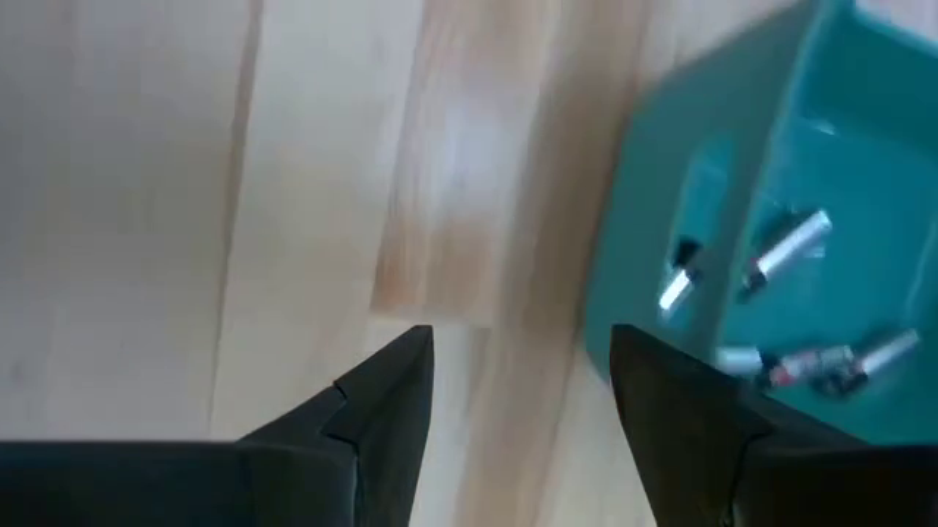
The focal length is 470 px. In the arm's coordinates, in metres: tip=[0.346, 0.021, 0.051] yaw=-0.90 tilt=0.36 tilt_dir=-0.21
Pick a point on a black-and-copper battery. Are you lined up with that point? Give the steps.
Black-and-copper battery: pixel (812, 229)
Spot straight below the gripper: (461, 299)
Gap right in the image ~ 0.143 m
Gap up in the image ~ 0.023 m
Image right, in the arm's axes = (cos(yaw), sin(yaw)) = (cos(-0.90), sin(-0.90)) = (0.622, -0.783)
Image up, in the arm's axes = (-sin(yaw), cos(yaw)) = (0.783, 0.622)
Move = gap right * image right + gap up * image up = 0.143 * (0.622, -0.783) + 0.023 * (0.783, 0.622) = (0.107, -0.098) m
Target = tip + move = (0.346, 0.021) + (0.107, -0.098) = (0.453, -0.077) m
Length of the move = sqrt(0.107**2 + (-0.098)**2) = 0.145 m
Lined up (within 0.02 m)? 0.145 >= 0.02, so no
